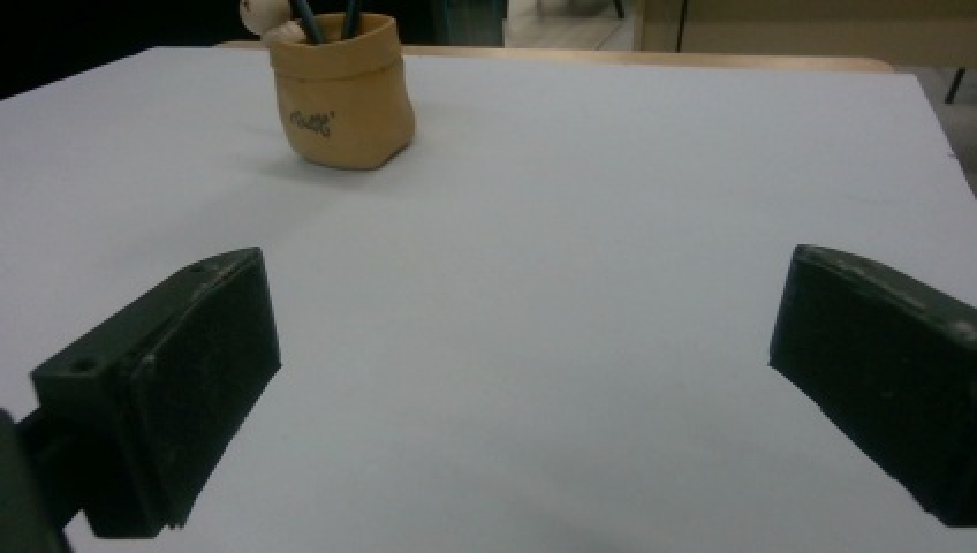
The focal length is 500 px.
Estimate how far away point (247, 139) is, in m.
0.378
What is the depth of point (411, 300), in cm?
21.7
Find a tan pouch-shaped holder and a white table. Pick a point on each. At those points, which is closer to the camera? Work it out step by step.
Tan pouch-shaped holder: pixel (342, 97), depth: about 28.6 cm
White table: pixel (600, 208), depth: about 25.6 cm
Compare the depths: 25.6 < 28.6
Answer: white table
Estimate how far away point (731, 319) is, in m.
0.188
